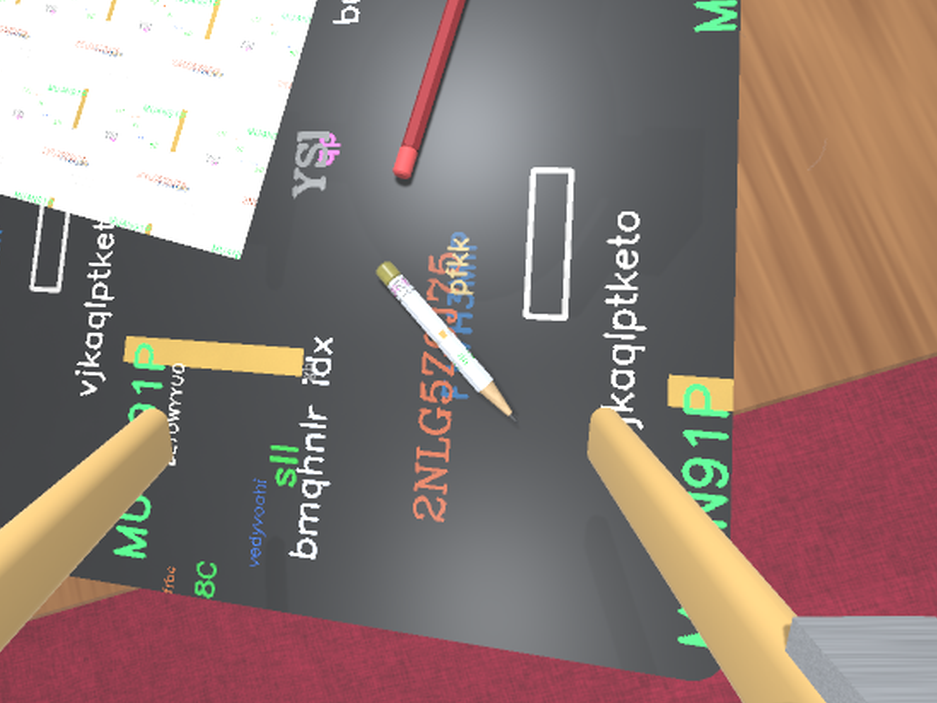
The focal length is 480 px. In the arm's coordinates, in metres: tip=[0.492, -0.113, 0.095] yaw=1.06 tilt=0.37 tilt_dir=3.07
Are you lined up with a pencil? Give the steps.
Pencil: at (442, 336)
Going straight down, the gripper lands at: (422, 402)
Error right in the picture ~ 0.010 m
Error up in the picture ~ 0.027 m
Picture right, in the arm's axes = (cos(yaw), sin(yaw)) = (cos(1.06), sin(1.06)) = (0.489, 0.872)
Picture up, in the arm's axes = (-sin(yaw), cos(yaw)) = (-0.872, 0.489)
Move = error right * picture right + error up * picture up = 0.010 * (0.489, 0.872) + 0.027 * (-0.872, 0.489) = (-0.019, 0.022) m
Goal = tip + move = (0.492, -0.113) + (-0.019, 0.022) = (0.473, -0.091) m
Length of the move = sqrt((-0.019)**2 + 0.022**2) = 0.029 m
Lined up (within 0.02 m)? 0.029 >= 0.02, so no
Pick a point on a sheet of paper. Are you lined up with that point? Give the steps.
Sheet of paper: at (123, 57)
Going straight down, the gripper lands at: (422, 402)
Error right in the picture ~ -0.149 m
Error up in the picture ~ 0.168 m
Picture right, in the arm's axes = (cos(yaw), sin(yaw)) = (cos(1.06), sin(1.06)) = (0.489, 0.872)
Picture up, in the arm's axes = (-sin(yaw), cos(yaw)) = (-0.872, 0.489)
Move = error right * picture right + error up * picture up = -0.149 * (0.489, 0.872) + 0.168 * (-0.872, 0.489) = (-0.219, -0.048) m
Goal = tip + move = (0.492, -0.113) + (-0.219, -0.048) = (0.273, -0.161) m
Length of the move = sqrt((-0.219)**2 + (-0.048)**2) = 0.224 m
Lined up (within 0.02 m)? 0.224 >= 0.02, so no
